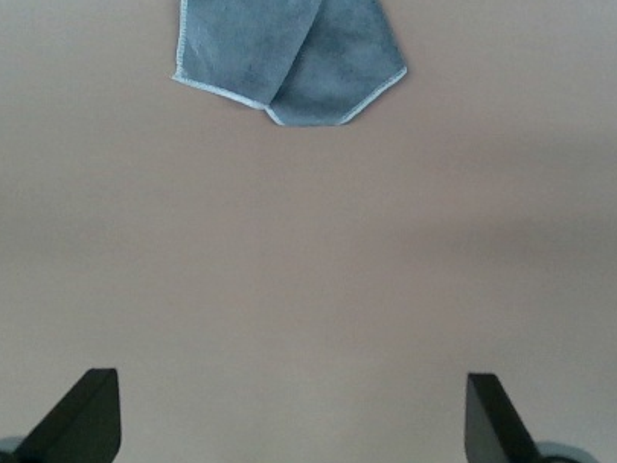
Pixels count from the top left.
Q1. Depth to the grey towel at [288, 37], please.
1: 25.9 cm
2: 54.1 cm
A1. 2: 54.1 cm

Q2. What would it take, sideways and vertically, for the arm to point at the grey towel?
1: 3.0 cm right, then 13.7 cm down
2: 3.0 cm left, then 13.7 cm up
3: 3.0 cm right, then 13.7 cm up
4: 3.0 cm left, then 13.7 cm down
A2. 2: 3.0 cm left, then 13.7 cm up

